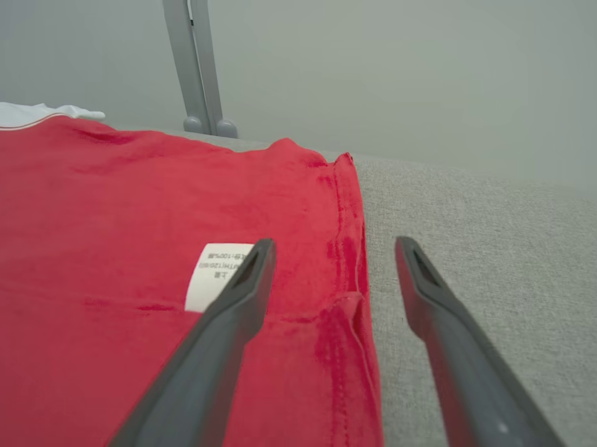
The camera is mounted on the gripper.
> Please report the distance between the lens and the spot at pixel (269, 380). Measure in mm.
126
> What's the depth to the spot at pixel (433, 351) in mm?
72
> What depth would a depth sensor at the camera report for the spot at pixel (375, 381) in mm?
123
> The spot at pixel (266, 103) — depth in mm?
596
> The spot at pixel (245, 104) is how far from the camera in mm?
607
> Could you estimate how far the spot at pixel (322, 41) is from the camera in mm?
505
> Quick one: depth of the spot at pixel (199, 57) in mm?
562
